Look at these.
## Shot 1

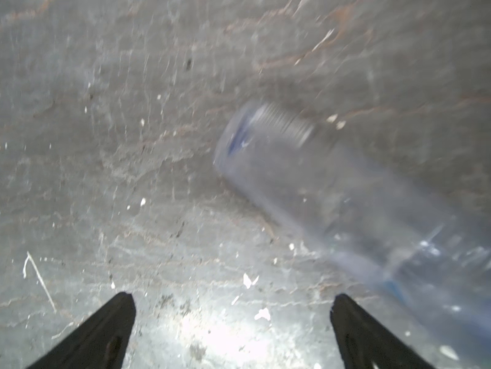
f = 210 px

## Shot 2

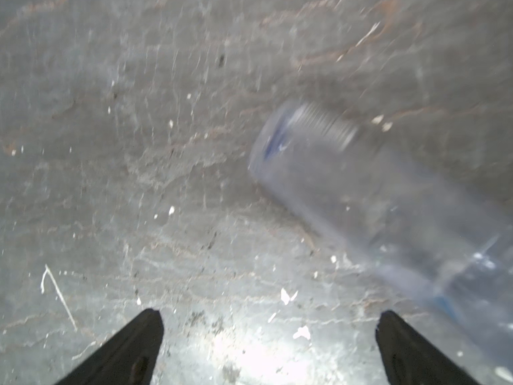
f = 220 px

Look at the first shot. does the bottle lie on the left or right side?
right
